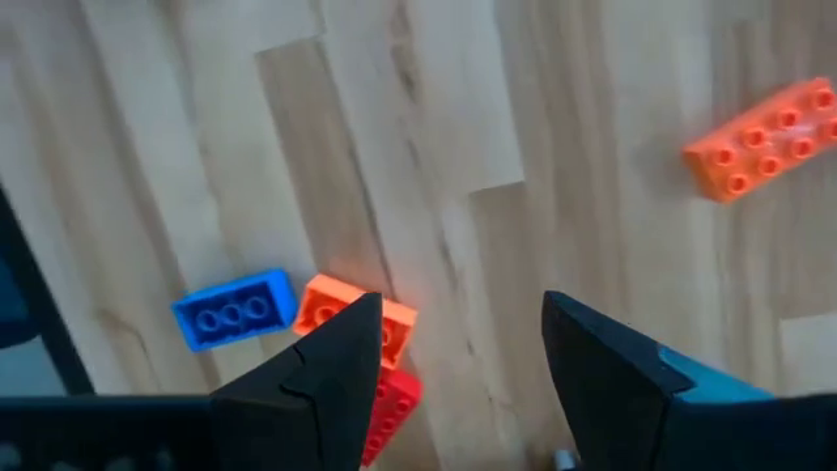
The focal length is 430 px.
Suppose each object is pasted where the other one was. Is the red block @ (399, 385) now to the right or left of the blue block @ (233, 312)?
Left
Drawing a vertical divider line midway between the red block @ (399, 385) and the orange block @ (782, 131), which side of it is the red block @ (399, 385) on, right or left?
Left
Measuring in pixels up from the bottom edge of the photo, is the red block @ (399, 385) at a greater height than the orange block @ (782, 131)?
No
If this photo were printed as a transparency, would the orange block @ (782, 131) appear on the right or left when viewed face-down?
Left
